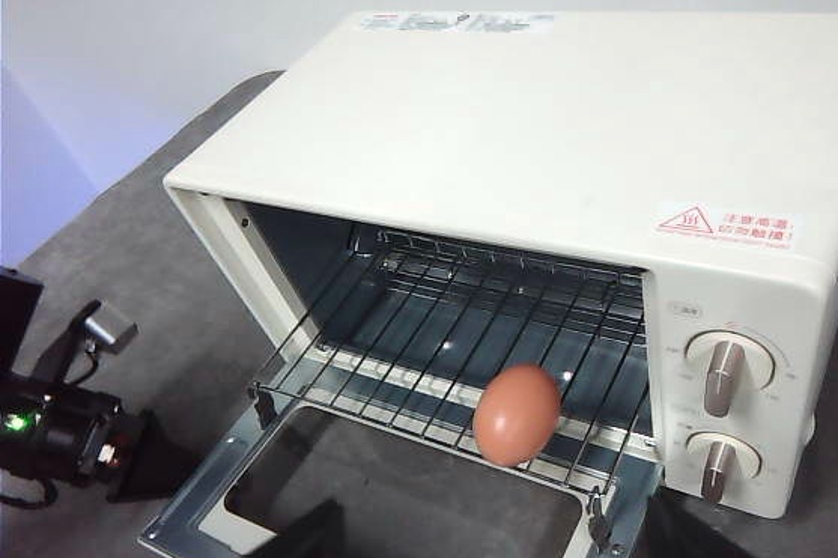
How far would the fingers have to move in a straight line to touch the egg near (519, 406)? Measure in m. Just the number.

0.244

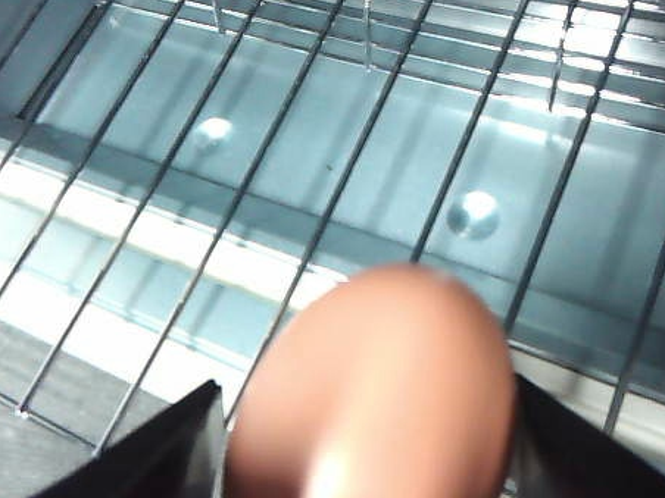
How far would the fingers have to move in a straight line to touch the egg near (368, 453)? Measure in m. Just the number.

0.032

